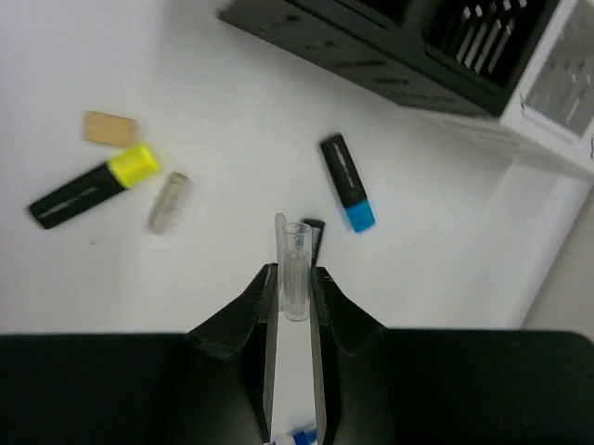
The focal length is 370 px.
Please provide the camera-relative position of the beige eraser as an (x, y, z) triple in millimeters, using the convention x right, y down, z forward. (-141, -71, 279)
